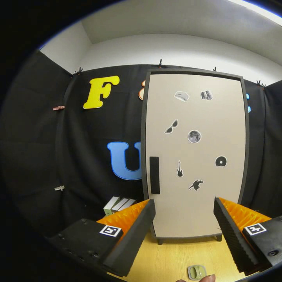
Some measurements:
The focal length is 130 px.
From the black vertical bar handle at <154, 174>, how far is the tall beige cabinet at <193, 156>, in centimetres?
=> 15
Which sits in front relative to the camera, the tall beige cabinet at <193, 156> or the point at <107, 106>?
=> tall beige cabinet at <193, 156>
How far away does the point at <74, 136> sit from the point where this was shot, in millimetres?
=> 989
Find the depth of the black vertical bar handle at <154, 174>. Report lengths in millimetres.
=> 410
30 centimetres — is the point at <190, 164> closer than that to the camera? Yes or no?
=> No.
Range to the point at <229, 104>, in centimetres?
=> 36
